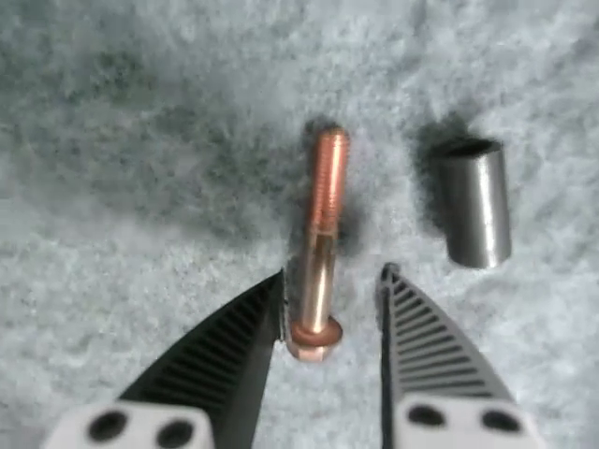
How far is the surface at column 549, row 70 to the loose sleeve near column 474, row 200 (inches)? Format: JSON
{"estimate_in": 1.5}

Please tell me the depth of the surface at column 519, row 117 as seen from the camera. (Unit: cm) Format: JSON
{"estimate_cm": 11.6}

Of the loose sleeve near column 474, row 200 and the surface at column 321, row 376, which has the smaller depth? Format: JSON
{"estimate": "loose sleeve near column 474, row 200"}

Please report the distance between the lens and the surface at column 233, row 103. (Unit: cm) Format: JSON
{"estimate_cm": 11.7}

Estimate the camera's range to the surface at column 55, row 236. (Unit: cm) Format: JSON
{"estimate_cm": 13.7}

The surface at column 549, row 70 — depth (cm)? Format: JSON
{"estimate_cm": 11.1}

